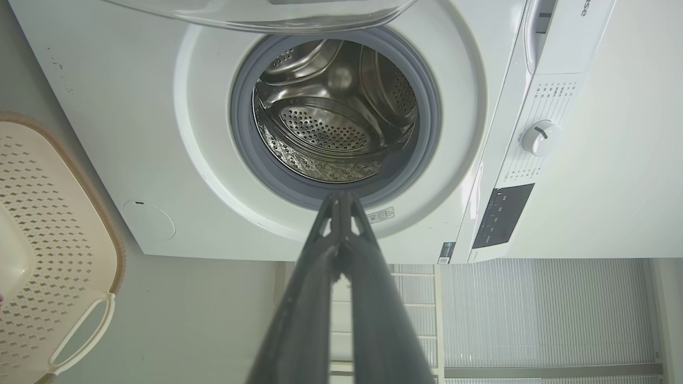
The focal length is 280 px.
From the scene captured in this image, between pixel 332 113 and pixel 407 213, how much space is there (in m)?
0.417

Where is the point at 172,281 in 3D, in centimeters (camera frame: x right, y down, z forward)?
(-48.4, 25.7, 79.2)

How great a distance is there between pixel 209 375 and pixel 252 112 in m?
1.002

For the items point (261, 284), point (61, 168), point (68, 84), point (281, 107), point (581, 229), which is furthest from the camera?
point (261, 284)

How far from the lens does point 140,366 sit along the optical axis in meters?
0.666

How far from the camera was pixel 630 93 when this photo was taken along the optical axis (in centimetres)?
40.6

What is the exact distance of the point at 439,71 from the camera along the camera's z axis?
39.2 cm

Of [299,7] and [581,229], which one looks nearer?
[299,7]

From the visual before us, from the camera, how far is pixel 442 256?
1.937 ft

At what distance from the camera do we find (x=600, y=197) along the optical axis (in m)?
0.532

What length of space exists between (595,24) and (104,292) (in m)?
0.802

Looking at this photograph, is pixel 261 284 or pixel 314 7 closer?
pixel 314 7

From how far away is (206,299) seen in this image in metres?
0.968

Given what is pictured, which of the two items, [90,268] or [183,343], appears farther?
[183,343]

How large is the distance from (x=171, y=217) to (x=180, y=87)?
0.278 meters

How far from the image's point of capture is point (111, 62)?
0.390 meters

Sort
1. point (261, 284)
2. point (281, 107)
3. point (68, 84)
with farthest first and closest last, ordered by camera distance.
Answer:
point (261, 284)
point (281, 107)
point (68, 84)

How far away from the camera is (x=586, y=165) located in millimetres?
487

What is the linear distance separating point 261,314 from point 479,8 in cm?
162.8

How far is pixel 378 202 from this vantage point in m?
0.539

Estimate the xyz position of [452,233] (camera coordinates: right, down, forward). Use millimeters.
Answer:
(223, 83, 553)

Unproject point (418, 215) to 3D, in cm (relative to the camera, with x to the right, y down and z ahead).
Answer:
(15.1, 4.6, 54.0)

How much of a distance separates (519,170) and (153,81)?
61.2cm
